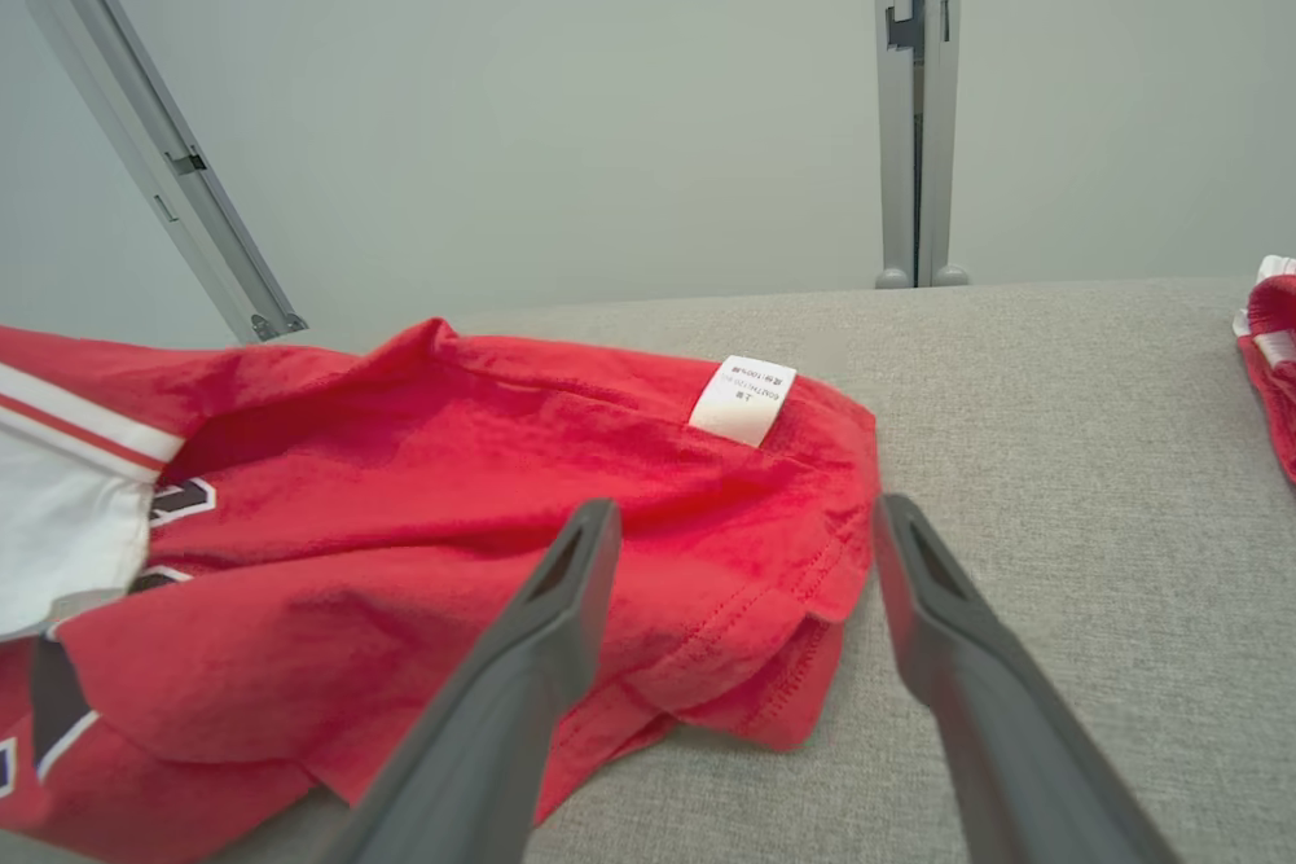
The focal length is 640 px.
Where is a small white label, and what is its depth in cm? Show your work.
Location: (742, 399)
Endpoints: (708, 384), (778, 411)
Size in the image = sqrt((778 - 708)^2 + (411 - 384)^2) = 75 px
Physical size: about 2.6 cm
Distance = focal length * physical size / size in the image = 640 * 2.6 / 75 = 22.2 cm
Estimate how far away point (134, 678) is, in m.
0.150
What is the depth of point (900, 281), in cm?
77.8
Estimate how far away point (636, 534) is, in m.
0.214
